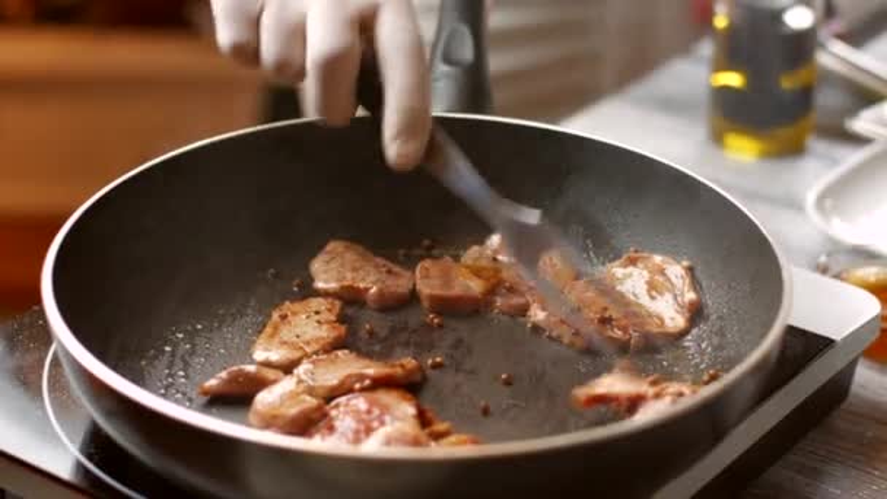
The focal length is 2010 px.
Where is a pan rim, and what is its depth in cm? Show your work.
Location: (350, 451)
Edge pixels: (53, 329), (776, 346)
Span in the image = √((776 - 53)² + (346 - 329)²) = 723 px
Real span ≈ 25.3 cm
Distance = focal length × real span / span in the image = 2010 × 25.3 / 723 = 70.3 cm
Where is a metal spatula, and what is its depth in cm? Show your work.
Location: (495, 210)
Edge pixels: (361, 64), (603, 347)
Span in the image = √((603 - 361)² + (347 - 64)²) = 372 px
Real span ≈ 15.9 cm
Distance = focal length × real span / span in the image = 2010 × 15.9 / 372 = 85.9 cm
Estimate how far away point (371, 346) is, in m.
0.864
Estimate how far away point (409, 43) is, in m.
0.807
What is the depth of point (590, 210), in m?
0.939
